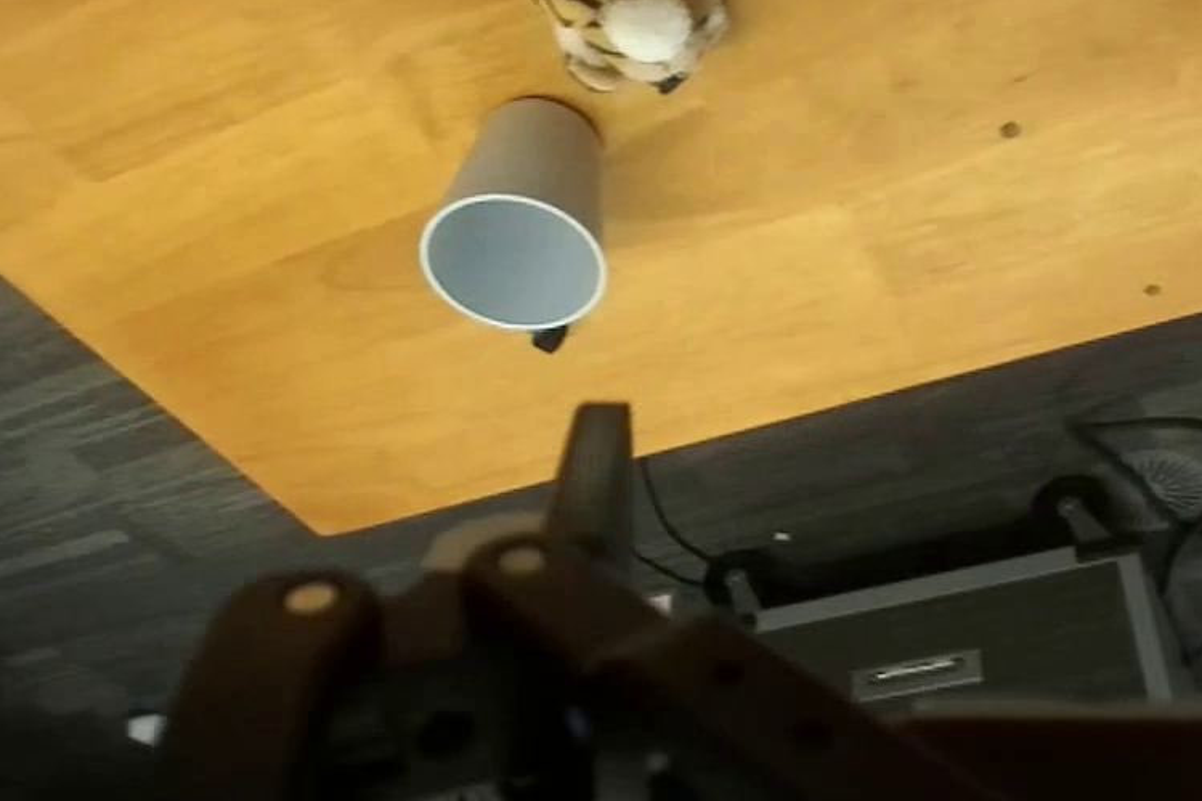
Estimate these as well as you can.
I need the width of the white cup. The physical width of the white cup comes out to 7.2 centimeters.
Depth to the white cup, please. Relative to the camera, the white cup sits at a depth of 53.4 centimeters.
